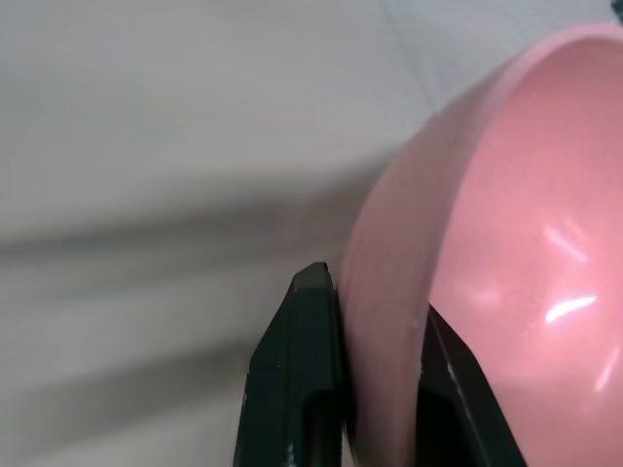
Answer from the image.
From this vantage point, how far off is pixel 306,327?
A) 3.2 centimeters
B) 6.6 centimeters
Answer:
B) 6.6 centimeters
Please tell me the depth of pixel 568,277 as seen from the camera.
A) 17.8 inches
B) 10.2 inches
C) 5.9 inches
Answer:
C) 5.9 inches
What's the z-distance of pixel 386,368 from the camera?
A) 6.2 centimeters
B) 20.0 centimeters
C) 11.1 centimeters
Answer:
A) 6.2 centimeters
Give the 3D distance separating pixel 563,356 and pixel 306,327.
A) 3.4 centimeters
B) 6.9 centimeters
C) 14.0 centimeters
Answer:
C) 14.0 centimeters
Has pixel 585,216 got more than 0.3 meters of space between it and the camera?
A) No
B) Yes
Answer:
A) No
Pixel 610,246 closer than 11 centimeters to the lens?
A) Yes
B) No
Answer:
B) No
